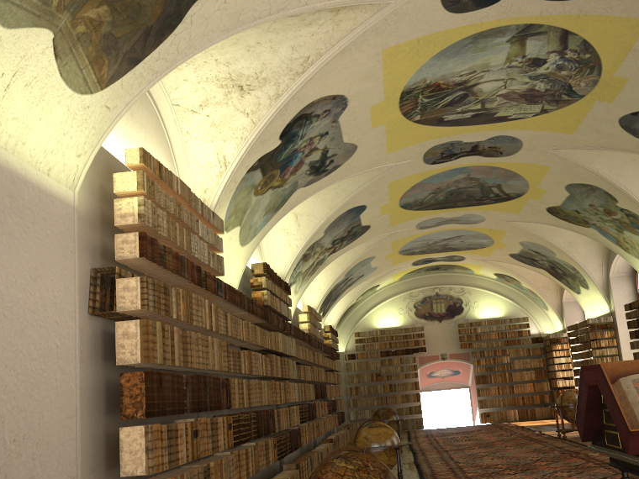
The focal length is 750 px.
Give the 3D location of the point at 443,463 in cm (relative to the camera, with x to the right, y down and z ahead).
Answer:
(306, 552, 1829)

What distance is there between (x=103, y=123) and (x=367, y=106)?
6.74m

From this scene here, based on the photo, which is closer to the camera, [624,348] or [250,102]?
[250,102]

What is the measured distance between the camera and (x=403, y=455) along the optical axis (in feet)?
71.6

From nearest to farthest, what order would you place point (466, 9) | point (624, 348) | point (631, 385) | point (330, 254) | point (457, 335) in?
point (631, 385)
point (466, 9)
point (330, 254)
point (624, 348)
point (457, 335)

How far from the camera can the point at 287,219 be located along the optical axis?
19.3 metres

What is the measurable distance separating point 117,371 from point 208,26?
4.13 metres

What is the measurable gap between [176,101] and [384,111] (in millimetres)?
4576

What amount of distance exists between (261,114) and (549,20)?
15.9ft

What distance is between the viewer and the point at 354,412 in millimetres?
35580

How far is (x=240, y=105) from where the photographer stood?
38.3 ft

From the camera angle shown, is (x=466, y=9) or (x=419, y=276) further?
(x=419, y=276)

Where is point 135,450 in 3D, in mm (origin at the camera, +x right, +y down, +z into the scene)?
(-1881, 2167, 7718)

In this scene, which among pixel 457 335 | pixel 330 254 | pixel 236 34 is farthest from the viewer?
pixel 457 335

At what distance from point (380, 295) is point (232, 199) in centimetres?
2507

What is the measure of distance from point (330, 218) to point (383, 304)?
60.0 ft

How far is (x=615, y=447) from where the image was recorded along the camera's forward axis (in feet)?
21.4

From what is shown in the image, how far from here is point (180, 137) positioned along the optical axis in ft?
39.2

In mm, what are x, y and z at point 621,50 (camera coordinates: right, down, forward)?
(5162, -3238, 12552)

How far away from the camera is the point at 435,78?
535 inches

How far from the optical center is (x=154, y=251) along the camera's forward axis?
27.9 feet

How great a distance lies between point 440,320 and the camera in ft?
121
